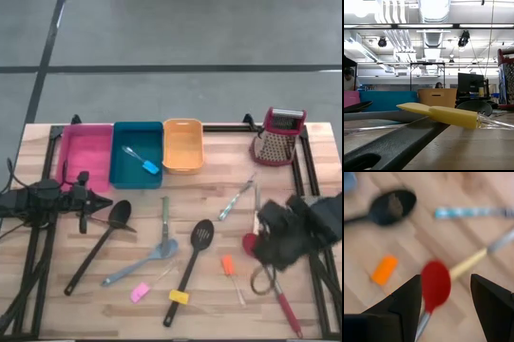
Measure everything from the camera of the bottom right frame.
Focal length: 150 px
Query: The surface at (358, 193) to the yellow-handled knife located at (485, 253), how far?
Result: 0.29 meters
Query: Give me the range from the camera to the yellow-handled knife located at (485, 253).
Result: 0.32 meters
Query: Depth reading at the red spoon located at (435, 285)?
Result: 0.31 meters
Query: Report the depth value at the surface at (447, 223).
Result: 0.32 meters
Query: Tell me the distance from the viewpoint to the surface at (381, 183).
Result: 0.32 meters
